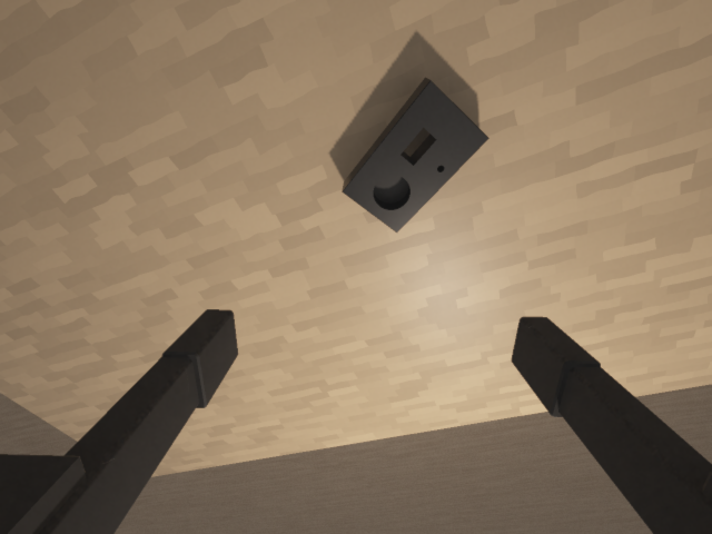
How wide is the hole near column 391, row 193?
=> 2.5 cm
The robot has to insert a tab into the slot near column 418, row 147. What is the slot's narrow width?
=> 1.1 cm
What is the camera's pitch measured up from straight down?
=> 34 deg
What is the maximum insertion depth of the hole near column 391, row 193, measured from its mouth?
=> 1.2 cm
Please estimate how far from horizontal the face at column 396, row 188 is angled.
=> 0 deg
